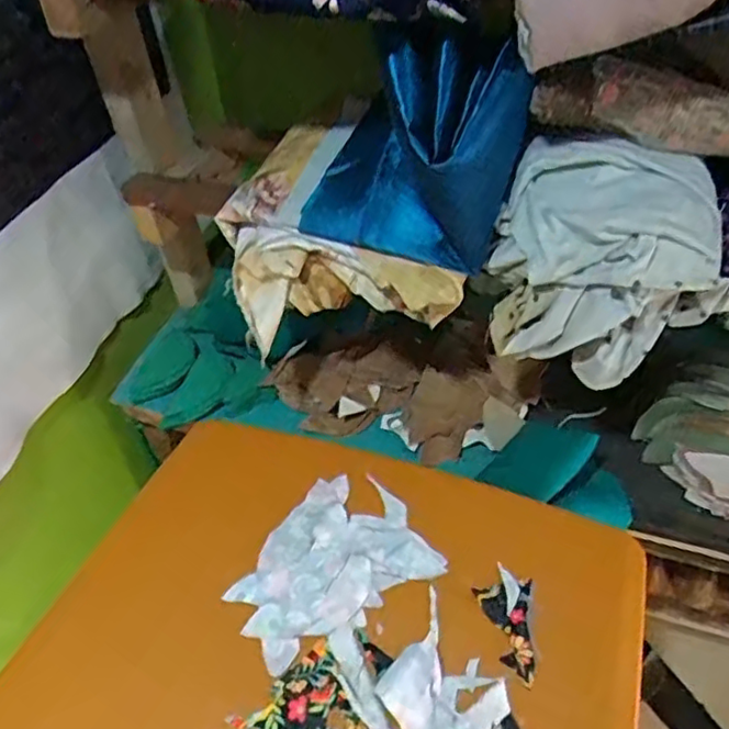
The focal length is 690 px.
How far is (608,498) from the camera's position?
731mm

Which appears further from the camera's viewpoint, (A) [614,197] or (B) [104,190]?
(B) [104,190]

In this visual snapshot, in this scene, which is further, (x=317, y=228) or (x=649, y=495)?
(x=649, y=495)

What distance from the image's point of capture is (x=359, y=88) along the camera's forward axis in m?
0.64

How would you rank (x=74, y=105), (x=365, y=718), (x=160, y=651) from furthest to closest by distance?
1. (x=160, y=651)
2. (x=74, y=105)
3. (x=365, y=718)

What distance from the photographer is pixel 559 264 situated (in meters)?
0.58

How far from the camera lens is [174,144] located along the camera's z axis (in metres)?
0.87

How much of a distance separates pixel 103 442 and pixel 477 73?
2.401ft

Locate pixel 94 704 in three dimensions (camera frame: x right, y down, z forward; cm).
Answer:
(-33.2, 41.9, 84.5)

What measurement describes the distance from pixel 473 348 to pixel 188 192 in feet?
1.32

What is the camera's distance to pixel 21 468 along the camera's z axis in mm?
902

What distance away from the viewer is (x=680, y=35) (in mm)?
485

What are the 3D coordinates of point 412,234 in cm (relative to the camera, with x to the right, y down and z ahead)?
(4.3, -11.8, 62.1)

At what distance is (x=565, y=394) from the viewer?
791mm

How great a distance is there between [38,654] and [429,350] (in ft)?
1.99

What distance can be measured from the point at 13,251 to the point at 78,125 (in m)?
0.17

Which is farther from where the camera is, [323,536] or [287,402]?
[287,402]

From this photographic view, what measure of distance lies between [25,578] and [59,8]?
2.294 feet

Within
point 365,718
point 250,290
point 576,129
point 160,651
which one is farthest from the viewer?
point 160,651

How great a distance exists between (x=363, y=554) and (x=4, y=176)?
558 millimetres

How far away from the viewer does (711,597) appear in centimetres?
84.8

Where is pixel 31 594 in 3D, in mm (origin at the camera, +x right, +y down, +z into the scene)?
(-449, 310, 924)

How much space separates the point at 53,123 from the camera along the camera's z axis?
786 millimetres
